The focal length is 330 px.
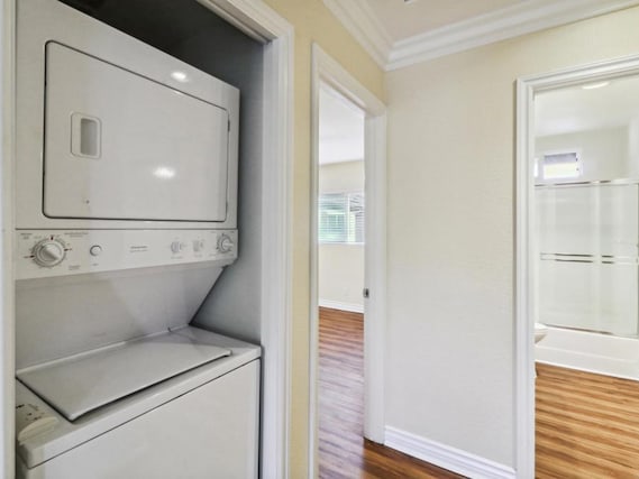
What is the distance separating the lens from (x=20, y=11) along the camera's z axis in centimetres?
64

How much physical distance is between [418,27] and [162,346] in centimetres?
204

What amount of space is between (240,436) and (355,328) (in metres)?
3.80

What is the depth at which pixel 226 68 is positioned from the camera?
4.17 ft

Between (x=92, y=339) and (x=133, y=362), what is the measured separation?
0.56 feet

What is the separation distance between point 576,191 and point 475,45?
2.96 m

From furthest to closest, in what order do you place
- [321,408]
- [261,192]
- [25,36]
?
1. [321,408]
2. [261,192]
3. [25,36]

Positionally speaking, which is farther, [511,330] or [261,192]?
[511,330]

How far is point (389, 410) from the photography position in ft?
7.13

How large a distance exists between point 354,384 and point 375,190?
5.91 feet

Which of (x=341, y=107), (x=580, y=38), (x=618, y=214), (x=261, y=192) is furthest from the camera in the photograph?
(x=618, y=214)

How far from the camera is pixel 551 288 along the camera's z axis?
13.4ft

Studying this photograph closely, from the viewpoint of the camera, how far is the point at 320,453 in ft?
6.67

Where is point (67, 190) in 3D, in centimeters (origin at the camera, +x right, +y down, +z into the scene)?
(-56, -11, 72)

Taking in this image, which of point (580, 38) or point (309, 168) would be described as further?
point (580, 38)

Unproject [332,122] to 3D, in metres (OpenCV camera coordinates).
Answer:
(0.14, -1.26, 3.58)

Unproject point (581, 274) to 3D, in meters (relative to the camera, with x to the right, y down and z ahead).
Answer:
(2.98, 0.40, 3.93)

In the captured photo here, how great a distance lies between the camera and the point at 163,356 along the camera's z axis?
3.25ft

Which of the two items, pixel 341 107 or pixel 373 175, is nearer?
pixel 373 175

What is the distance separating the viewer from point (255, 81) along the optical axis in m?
1.20

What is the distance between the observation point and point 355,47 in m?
1.76

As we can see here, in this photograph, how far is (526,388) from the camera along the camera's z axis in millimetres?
1766

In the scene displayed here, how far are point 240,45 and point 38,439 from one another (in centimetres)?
131
